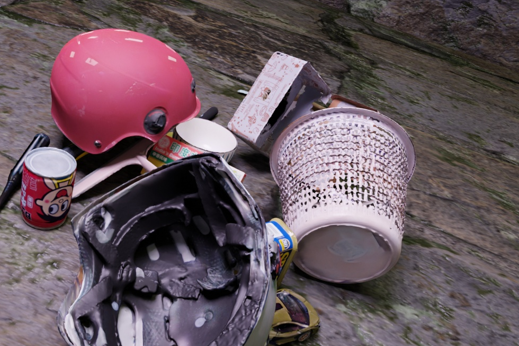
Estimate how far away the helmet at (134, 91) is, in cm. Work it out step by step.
Edges: (51, 103), (200, 103)
True size ~ 23.1 cm
Size in the image = 200 - 51 = 149 px
Focal length ~ 490 px
Distance from the camera = focal length * true size / size in the image = 490 * 23.1 / 149 = 76.0 cm
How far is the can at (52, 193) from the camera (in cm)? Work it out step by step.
Edges: (52, 147), (40, 229)
True size ~ 11.1 cm
Size in the image = sqrt((52 - 40)**2 + (229 - 147)**2) = 83 px
Distance from the camera = focal length * true size / size in the image = 490 * 11.1 / 83 = 65.5 cm
